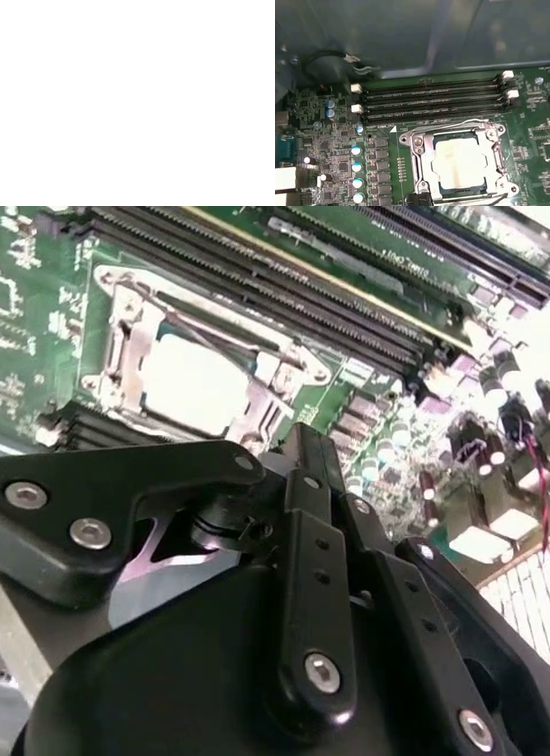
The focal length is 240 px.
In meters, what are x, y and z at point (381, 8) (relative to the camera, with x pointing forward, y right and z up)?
(0.154, -0.020, 0.061)

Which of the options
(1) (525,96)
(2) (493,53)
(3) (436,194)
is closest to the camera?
(3) (436,194)

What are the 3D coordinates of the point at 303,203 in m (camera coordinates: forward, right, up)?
(0.203, -0.097, -0.090)

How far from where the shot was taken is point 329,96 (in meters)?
0.24

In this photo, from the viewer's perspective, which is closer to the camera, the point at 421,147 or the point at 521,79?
the point at 421,147

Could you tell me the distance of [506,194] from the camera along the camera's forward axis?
21.2 centimetres

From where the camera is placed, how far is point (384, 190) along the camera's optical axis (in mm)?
203

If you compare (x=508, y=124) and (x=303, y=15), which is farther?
(x=508, y=124)

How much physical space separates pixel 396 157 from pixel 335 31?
0.12 metres

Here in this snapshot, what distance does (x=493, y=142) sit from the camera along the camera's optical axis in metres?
0.22

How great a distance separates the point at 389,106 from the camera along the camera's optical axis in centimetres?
23.4

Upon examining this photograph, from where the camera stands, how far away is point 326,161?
0.22 m

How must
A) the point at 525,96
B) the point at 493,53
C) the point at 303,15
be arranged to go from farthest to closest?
the point at 525,96 > the point at 493,53 > the point at 303,15

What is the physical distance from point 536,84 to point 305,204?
0.26 meters

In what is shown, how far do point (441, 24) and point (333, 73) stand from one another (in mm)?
108

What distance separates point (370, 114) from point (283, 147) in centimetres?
8.4

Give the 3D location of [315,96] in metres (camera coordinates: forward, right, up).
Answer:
(0.236, -0.098, 0.006)

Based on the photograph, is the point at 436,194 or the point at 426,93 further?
the point at 426,93

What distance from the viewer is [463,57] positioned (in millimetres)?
227

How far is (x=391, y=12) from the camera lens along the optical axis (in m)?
0.16

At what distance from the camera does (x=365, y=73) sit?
229 mm

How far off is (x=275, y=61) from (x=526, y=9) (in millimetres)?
182

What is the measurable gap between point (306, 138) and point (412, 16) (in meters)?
0.15
